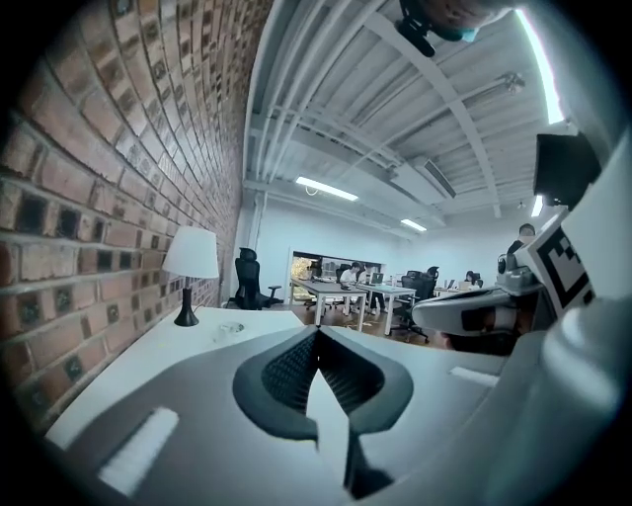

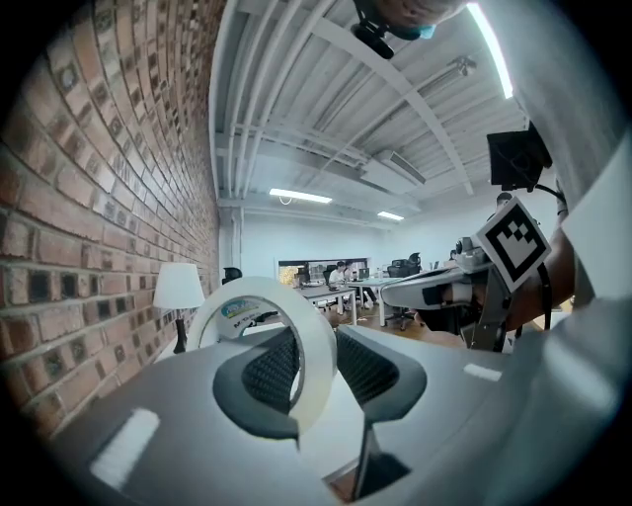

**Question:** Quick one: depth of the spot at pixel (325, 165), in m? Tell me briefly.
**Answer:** That's 2.11 m.

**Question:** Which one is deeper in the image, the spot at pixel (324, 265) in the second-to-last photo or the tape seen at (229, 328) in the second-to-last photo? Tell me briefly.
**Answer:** The spot at pixel (324, 265) in the second-to-last photo is further away.

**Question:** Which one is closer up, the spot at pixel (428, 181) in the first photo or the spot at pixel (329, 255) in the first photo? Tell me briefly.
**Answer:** The spot at pixel (428, 181) in the first photo is nearer.

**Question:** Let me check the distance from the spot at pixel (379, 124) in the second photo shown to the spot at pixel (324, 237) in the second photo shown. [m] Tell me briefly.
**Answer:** Roughly 3.14 m.

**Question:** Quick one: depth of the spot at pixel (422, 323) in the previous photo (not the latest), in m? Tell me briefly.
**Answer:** Estimated at 0.13 m.

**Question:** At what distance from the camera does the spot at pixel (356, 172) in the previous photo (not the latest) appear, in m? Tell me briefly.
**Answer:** About 2.48 m from the camera.

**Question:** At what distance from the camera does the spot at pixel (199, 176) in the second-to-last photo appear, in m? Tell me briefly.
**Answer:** I'd estimate 0.60 m.

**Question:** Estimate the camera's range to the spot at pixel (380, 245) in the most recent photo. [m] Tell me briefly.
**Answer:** It's roughly 5.20 m from the lens.

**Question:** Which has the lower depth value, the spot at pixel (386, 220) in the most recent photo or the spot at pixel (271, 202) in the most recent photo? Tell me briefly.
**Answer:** The spot at pixel (271, 202) in the most recent photo is the nearer one.

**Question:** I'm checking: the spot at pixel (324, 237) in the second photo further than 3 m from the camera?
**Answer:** yes

